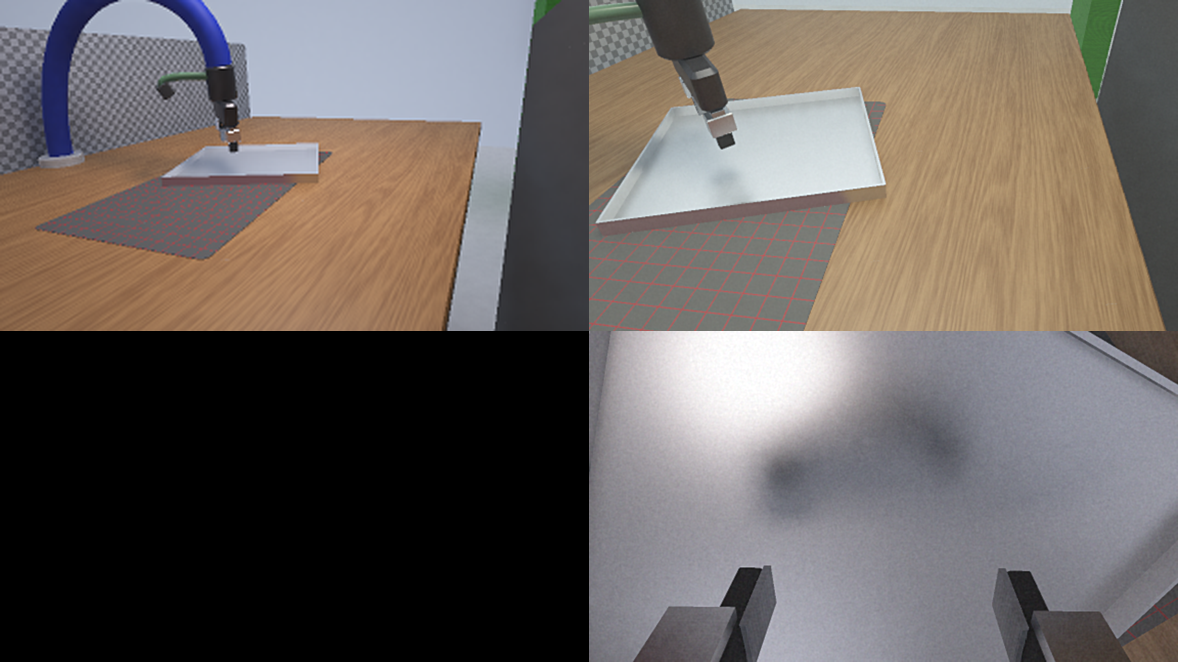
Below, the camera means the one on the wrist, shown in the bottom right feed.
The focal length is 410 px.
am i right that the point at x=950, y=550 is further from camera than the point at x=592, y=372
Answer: yes
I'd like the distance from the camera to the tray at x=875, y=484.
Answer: 6.6 inches
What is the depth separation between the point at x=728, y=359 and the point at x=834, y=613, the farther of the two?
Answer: 2.6 inches
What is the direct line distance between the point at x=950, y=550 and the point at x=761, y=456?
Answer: 3.6 inches
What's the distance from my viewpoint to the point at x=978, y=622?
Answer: 8.6 inches
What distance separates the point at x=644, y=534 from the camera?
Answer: 6.8 inches
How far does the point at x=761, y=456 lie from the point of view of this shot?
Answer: 6.2 inches
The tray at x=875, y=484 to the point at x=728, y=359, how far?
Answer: 2.8 inches
